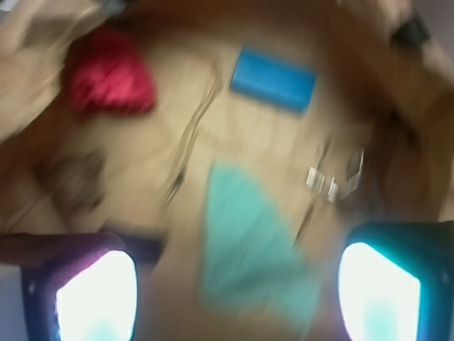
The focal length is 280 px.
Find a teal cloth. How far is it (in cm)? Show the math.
Pixel: (254, 265)
Edges: (205, 245), (299, 251)
Size in pixels = √((299 − 205)² + (251 − 245)²) = 94 px
Actual size ≈ 7.4 cm
Depth = focal length × actual size / size in pixels = 280 × 7.4 / 94 = 22.0 cm
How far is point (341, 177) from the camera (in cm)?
23.0
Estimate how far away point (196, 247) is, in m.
0.208
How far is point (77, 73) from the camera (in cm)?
16.4
